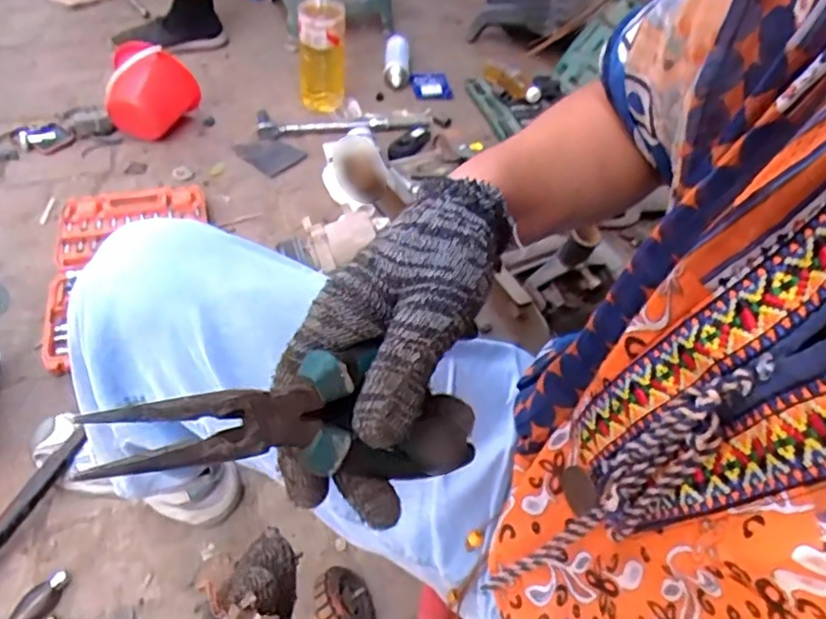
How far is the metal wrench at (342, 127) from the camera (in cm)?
139.6
